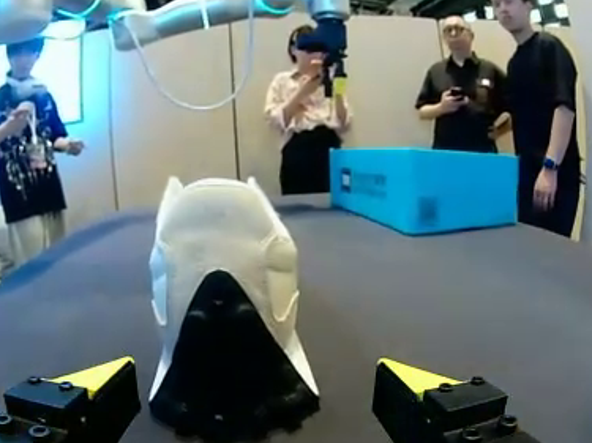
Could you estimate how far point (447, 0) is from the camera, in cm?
392.1 centimetres or so.
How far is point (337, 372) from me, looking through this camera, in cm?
Its depth is about 19.4 centimetres.
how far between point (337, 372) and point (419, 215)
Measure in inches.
About 15.3 inches apart.
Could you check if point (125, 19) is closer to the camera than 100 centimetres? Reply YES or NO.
YES.
